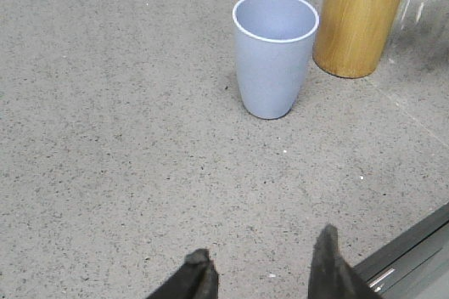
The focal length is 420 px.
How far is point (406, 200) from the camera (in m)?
0.397
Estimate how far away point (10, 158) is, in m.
0.390
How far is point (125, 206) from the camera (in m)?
0.369
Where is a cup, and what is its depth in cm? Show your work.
Pixel: (276, 30)
Endpoints: (236, 59), (308, 59)
Apparent size = 308 - 236 = 72 px
Physical size ≈ 6.7 cm
Depth = focal length × physical size / apparent size = 420 × 6.7 / 72 = 39.1 cm
